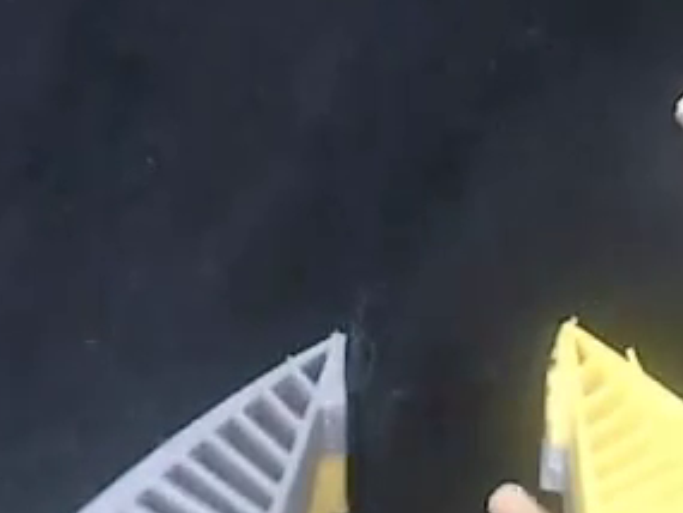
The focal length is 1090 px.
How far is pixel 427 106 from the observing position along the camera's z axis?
0.163m

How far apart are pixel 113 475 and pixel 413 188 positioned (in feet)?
0.192

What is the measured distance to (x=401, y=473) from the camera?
158mm

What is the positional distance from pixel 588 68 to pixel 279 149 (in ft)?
0.160

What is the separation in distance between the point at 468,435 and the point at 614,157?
0.047 metres

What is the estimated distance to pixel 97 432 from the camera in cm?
16.0

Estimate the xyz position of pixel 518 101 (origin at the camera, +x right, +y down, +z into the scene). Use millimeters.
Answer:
(27, -24, 163)

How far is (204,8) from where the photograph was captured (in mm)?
166

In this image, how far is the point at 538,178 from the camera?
0.531ft

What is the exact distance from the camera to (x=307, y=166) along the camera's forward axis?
16.3cm

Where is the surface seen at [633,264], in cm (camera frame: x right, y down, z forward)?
(4.4, 0.1, 16.0)

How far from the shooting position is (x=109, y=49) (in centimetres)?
16.6

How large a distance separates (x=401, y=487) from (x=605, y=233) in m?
0.048

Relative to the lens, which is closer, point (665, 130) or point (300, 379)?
point (300, 379)

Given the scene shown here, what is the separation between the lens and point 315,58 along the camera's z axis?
0.165 m

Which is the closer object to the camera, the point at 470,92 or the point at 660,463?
the point at 660,463

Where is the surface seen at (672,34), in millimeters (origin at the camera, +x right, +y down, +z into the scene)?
(51, -34, 164)

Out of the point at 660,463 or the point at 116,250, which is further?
the point at 116,250

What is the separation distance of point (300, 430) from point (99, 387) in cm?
5.2

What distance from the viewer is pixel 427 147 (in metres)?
0.163

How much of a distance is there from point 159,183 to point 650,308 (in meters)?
0.075
